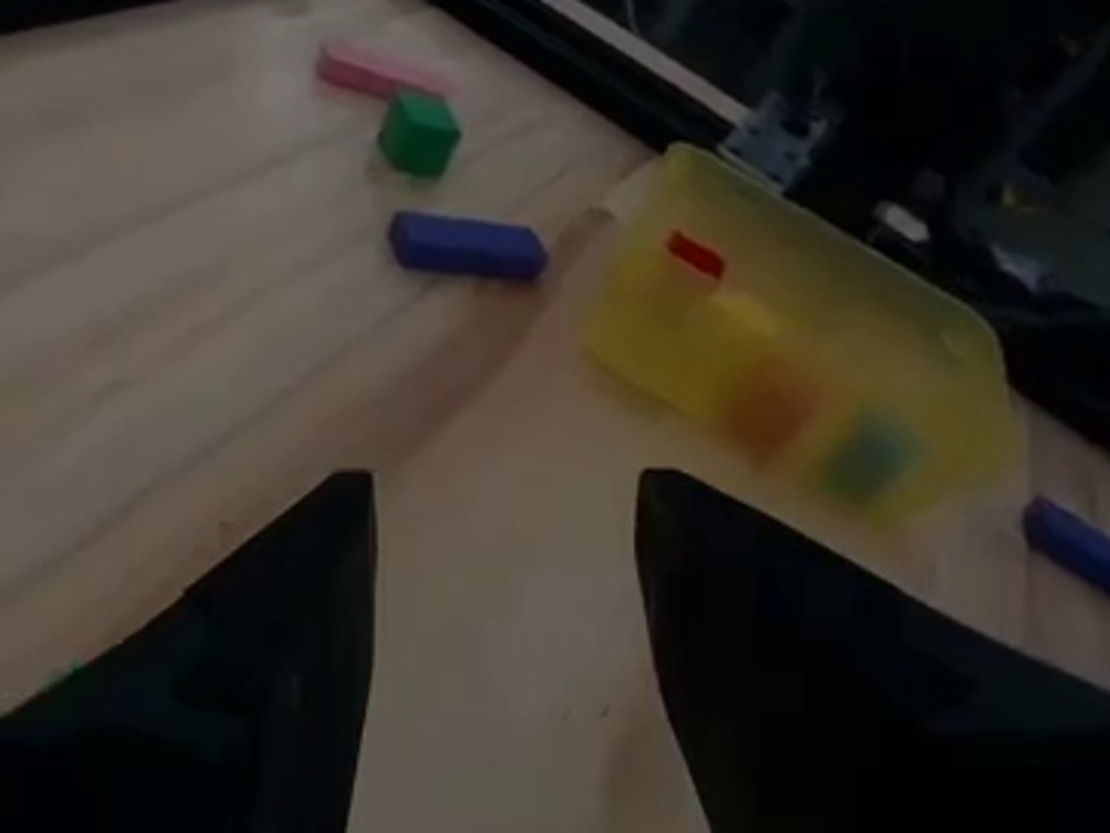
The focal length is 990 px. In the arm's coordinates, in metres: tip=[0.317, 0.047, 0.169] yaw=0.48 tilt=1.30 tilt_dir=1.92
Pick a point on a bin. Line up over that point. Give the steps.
Bin: at (800, 355)
Where the gripper would land: below the image
Offset right in the image ≈ 0.210 m
Offset up in the image ≈ 0.257 m
Image right, in the arm's axes = (cos(yaw), sin(yaw)) = (cos(0.48), sin(0.48)) = (0.887, 0.462)
Image up, in the arm's axes = (-sin(yaw), cos(yaw)) = (-0.462, 0.887)
Move = offset right × image right + offset up × image up = 0.210 × (0.887, 0.462) + 0.257 × (-0.462, 0.887) = (0.068, 0.325) m
Target = tip + move = (0.317, 0.047) + (0.068, 0.325) = (0.385, 0.372) m
Distance to move = √(0.068² + 0.325²) = 0.332 m
Lined up already (within 0.02 m)? 0.332 ≥ 0.02, so no
